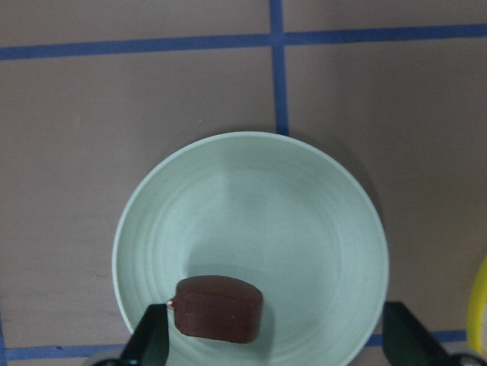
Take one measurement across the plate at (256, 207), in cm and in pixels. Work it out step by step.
Actual span ~ 19.6 cm
Edges: (113, 248), (386, 248)
Span in the image = 386 - 113 = 273 px
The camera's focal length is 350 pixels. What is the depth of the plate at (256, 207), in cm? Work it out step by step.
Distance = focal length * actual span / span in the image = 350 * 19.6 / 273 = 25.1 cm
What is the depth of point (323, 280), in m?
0.279
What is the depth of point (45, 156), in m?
0.277
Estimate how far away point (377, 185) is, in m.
0.275
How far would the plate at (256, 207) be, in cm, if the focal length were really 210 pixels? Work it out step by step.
Distance = focal length * actual span / span in the image = 210 * 19.6 / 273 = 15.1 cm
